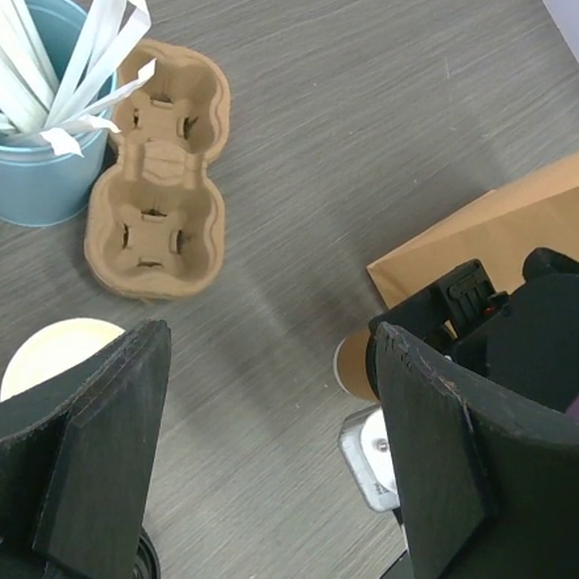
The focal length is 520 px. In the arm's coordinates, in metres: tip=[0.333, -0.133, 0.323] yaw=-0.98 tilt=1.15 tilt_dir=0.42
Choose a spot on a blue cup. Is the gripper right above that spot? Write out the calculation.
Blue cup: at (12, 159)
Going straight down, the gripper lands at: (142, 372)
Offset right in the picture: about -0.095 m
Offset up in the picture: about 0.111 m
Picture right, in the arm's axes = (cos(yaw), sin(yaw)) = (cos(-0.98), sin(-0.98)) = (0.557, -0.830)
Picture up, in the arm's axes = (-sin(yaw), cos(yaw)) = (0.830, 0.557)
Move = offset right * picture right + offset up * picture up = -0.095 * (0.557, -0.830) + 0.111 * (0.830, 0.557) = (0.039, 0.141) m
New position = tip + move = (0.333, -0.133) + (0.039, 0.141) = (0.372, 0.008) m
Distance to move = sqrt(0.039^2 + 0.141^2) = 0.146 m
Lined up (within 0.02 m)? 0.146 >= 0.02, so no
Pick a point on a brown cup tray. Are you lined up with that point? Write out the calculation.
Brown cup tray: at (157, 171)
Going straight down, the gripper lands at: (142, 372)
Offset right in the picture: about -0.005 m, after correcting for the viewing angle (in raw pixels, the point is right of the landing spot)
Offset up in the picture: about 0.153 m
Picture right, in the arm's axes = (cos(yaw), sin(yaw)) = (cos(-0.98), sin(-0.98)) = (0.557, -0.830)
Picture up, in the arm's axes = (-sin(yaw), cos(yaw)) = (0.830, 0.557)
Move = offset right * picture right + offset up * picture up = -0.005 * (0.557, -0.830) + 0.153 * (0.830, 0.557) = (0.124, 0.089) m
New position = tip + move = (0.333, -0.133) + (0.124, 0.089) = (0.457, -0.044) m
Distance to move = sqrt(0.124^2 + 0.089^2) = 0.153 m
Lined up (within 0.02 m)? 0.153 >= 0.02, so no
